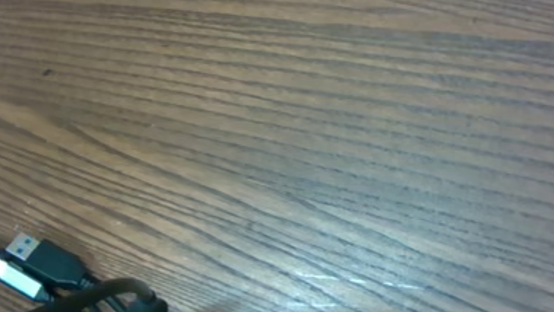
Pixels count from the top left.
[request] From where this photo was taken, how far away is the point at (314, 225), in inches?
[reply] 9.1 inches.
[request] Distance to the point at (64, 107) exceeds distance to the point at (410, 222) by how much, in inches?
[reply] 1.6 inches.
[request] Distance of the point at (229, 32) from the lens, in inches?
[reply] 10.8 inches.
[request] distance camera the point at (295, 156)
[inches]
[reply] 9.6 inches.
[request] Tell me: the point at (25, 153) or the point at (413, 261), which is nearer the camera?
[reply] The point at (413, 261).
